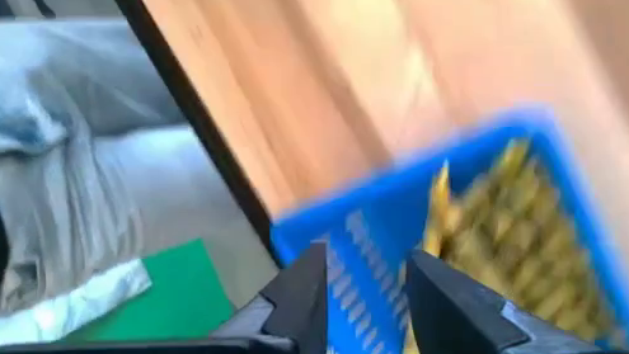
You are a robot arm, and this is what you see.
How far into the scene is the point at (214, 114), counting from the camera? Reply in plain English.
The distance between the lens and the point at (214, 114) is 257 mm.

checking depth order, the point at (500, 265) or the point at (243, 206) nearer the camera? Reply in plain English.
Measured from the camera, the closer of the point at (500, 265) and the point at (243, 206) is the point at (500, 265).

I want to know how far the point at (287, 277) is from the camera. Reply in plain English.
From the look of it, the point at (287, 277) is 84 mm from the camera.

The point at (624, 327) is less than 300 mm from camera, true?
Yes

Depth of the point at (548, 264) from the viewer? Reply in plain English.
Seen from the camera, the point at (548, 264) lies at a depth of 158 mm.

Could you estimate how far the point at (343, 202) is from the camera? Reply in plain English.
The camera sees the point at (343, 202) at a depth of 155 mm.

